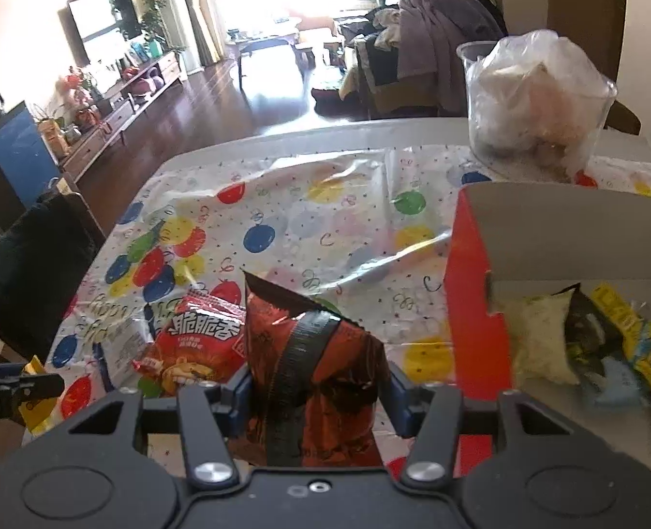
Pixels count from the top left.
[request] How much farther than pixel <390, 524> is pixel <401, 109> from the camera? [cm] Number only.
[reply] 182.1
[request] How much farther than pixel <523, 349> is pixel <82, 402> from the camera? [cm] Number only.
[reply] 5.1
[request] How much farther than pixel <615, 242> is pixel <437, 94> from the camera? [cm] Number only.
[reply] 142.9
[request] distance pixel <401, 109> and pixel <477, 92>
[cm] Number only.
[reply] 161.1
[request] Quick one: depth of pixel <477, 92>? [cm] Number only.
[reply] 40.7
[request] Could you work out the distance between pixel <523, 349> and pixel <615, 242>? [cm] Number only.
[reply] 16.1
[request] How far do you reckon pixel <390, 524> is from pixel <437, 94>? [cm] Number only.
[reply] 198.5
